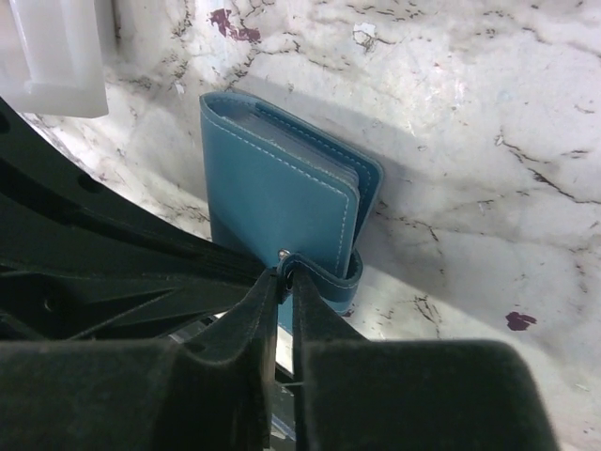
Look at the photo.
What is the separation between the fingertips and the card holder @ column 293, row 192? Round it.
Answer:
4 centimetres
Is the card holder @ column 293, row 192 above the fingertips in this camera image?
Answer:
yes
